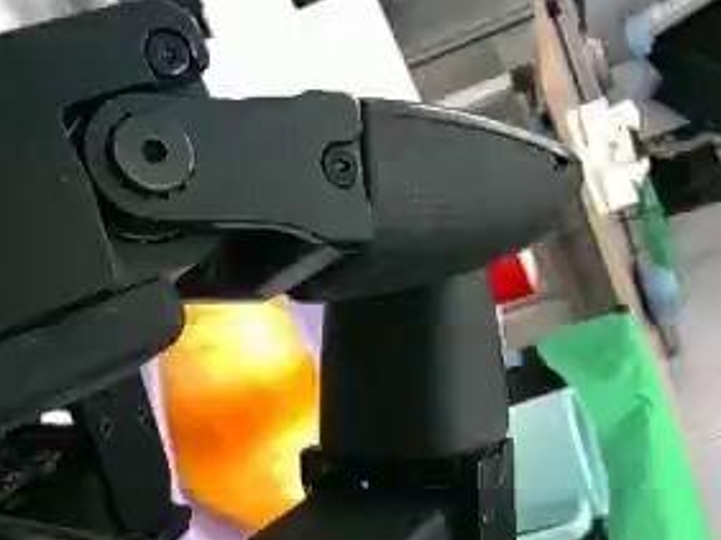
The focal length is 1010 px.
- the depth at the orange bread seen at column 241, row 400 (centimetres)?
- Around 29.9 cm.
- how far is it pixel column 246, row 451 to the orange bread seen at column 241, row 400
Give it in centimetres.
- Close to 1.6 cm.
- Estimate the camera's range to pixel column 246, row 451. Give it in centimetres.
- About 30.1 cm.
